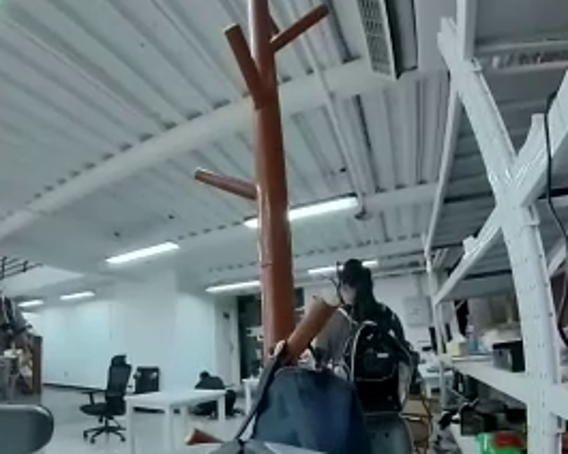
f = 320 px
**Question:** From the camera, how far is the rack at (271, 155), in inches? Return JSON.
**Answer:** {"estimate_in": 13.8}

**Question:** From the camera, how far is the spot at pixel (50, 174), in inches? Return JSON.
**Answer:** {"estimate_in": 109.2}

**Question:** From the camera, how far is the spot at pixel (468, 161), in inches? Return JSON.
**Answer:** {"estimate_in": 51.1}

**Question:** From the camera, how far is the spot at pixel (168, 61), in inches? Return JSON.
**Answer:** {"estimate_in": 76.0}

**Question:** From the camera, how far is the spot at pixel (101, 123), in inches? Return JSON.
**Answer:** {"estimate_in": 91.1}

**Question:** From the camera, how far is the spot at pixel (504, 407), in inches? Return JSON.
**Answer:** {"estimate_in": 58.6}

